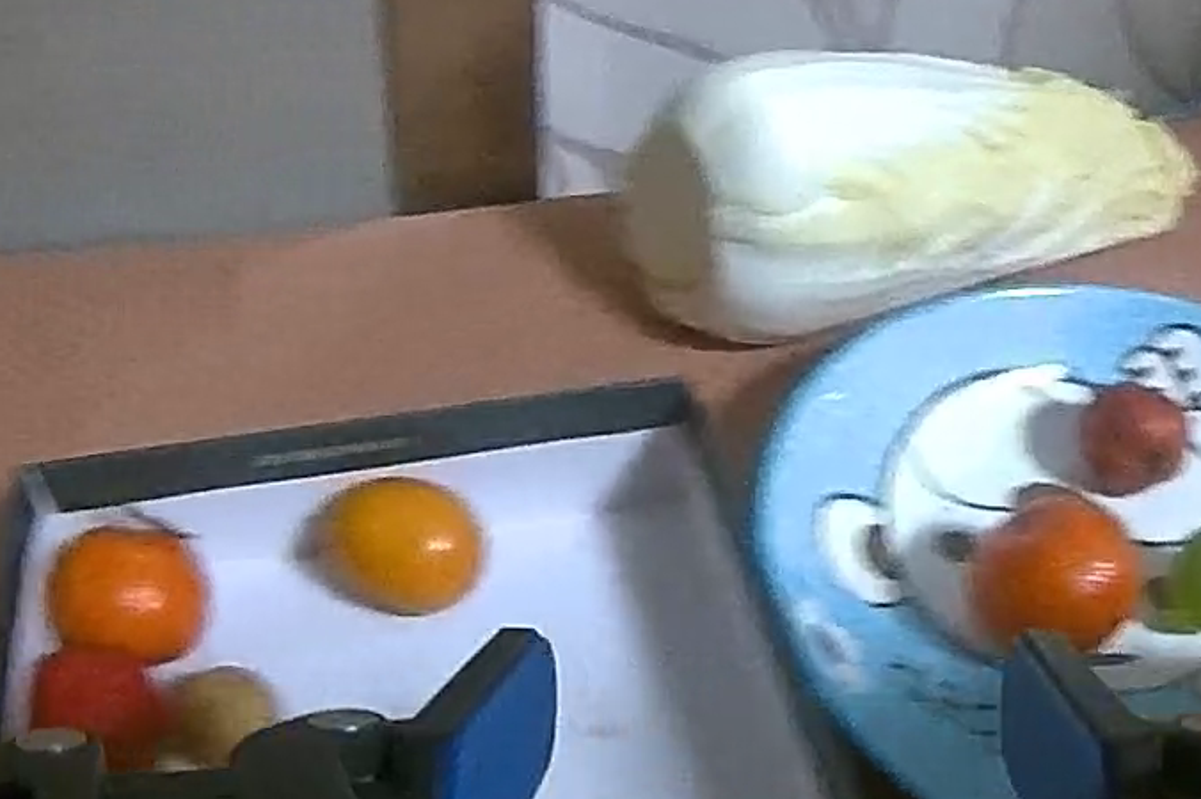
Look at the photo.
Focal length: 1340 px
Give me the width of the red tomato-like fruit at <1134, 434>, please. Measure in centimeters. 2.9 centimeters, roughly.
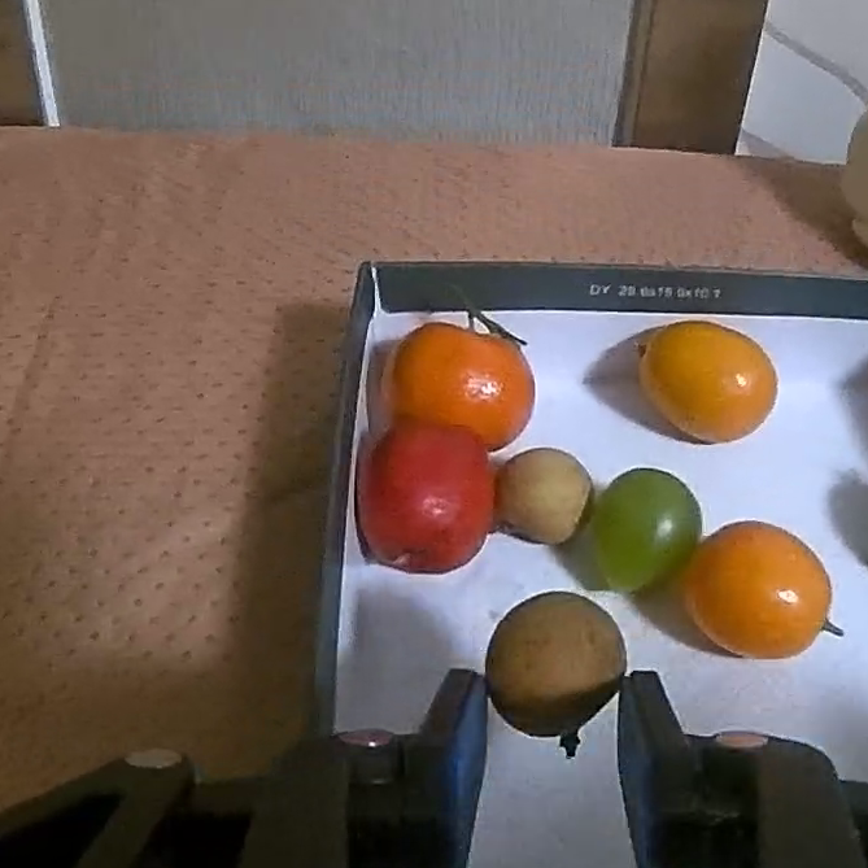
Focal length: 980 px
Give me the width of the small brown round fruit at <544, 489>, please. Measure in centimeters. 2.2 centimeters, roughly.
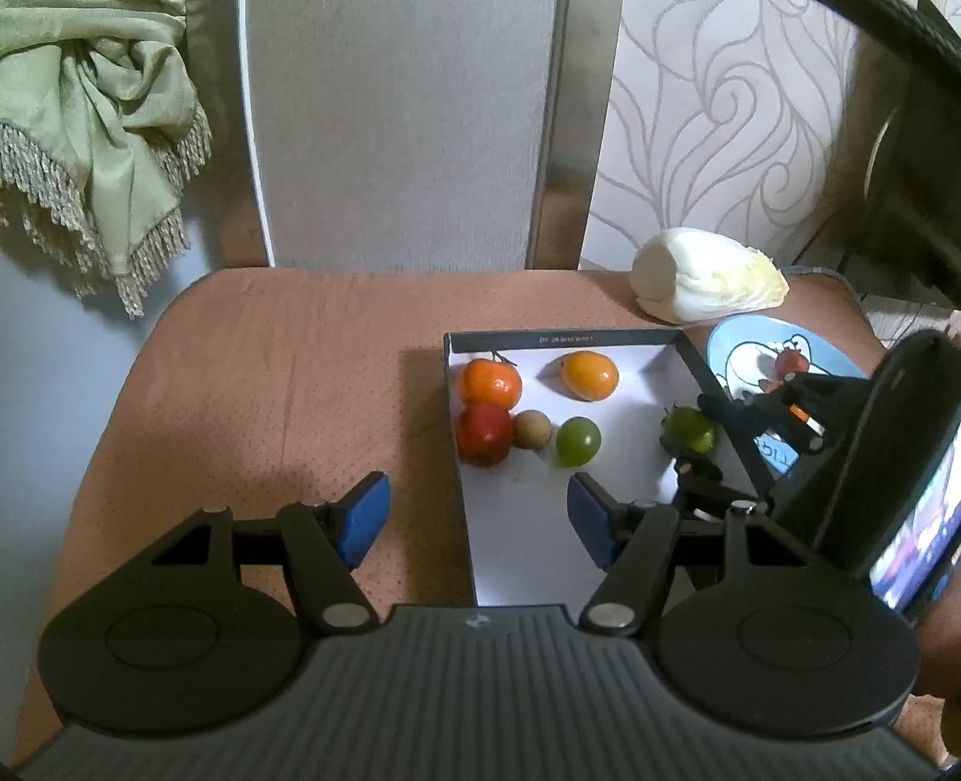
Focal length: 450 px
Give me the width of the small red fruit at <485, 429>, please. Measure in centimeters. 3.0 centimeters, roughly.
